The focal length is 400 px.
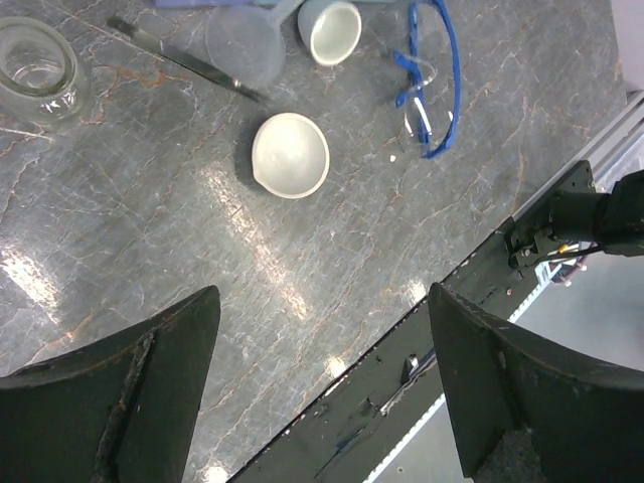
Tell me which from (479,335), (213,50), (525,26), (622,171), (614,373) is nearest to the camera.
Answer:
(614,373)

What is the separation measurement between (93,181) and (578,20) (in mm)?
612

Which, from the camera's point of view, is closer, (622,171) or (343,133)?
(343,133)

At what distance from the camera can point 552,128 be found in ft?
1.695

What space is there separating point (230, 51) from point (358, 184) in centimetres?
15.4

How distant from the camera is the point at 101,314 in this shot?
10.59 inches

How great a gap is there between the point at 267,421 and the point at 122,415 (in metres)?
0.293

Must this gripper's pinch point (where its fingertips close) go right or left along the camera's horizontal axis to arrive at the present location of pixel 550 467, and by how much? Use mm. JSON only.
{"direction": "right", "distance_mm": 42}

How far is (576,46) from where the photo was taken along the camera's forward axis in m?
0.525

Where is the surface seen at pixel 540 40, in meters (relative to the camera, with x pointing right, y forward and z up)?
(0.265, 0.484, 0.251)

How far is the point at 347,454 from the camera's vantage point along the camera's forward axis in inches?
15.38

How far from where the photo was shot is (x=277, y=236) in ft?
1.085

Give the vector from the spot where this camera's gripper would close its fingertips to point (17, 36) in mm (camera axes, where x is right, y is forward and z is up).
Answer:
(-136, 24, 110)

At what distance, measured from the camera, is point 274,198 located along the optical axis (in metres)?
0.326

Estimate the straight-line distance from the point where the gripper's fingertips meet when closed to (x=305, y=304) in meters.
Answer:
0.206

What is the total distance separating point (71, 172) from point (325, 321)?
0.231m

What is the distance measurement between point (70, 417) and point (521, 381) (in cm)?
8.0

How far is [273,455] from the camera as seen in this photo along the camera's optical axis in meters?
0.349

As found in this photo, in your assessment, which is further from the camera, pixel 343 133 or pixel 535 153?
pixel 535 153

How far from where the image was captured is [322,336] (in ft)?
1.195

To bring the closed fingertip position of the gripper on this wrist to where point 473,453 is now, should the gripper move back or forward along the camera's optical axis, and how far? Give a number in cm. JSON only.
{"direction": "back", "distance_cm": 4.7}

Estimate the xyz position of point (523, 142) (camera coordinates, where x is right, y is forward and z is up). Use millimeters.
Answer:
(245, 488, 125)

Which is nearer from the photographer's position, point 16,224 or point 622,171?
point 16,224

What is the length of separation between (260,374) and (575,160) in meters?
0.516

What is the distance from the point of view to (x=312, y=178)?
32.0 cm

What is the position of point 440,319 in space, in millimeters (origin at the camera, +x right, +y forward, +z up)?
(38, 131, -26)

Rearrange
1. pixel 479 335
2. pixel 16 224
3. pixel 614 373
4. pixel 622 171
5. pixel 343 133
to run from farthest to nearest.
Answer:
pixel 622 171, pixel 343 133, pixel 16 224, pixel 479 335, pixel 614 373
